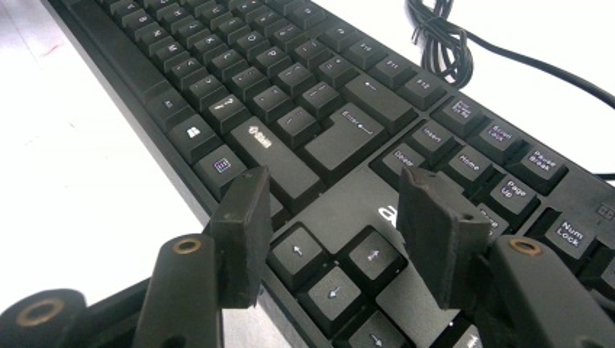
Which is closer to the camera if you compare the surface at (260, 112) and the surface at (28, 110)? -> surface at (260, 112)
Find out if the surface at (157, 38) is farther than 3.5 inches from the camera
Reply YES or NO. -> YES.
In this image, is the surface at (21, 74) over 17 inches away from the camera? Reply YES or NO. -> NO.
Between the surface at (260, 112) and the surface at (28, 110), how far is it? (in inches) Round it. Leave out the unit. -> 5
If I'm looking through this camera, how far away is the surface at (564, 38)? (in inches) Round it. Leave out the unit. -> 8
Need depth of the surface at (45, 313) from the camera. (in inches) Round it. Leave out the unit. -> 2
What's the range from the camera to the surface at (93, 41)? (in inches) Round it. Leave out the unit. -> 7
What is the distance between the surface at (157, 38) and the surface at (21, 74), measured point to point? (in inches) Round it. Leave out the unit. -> 4
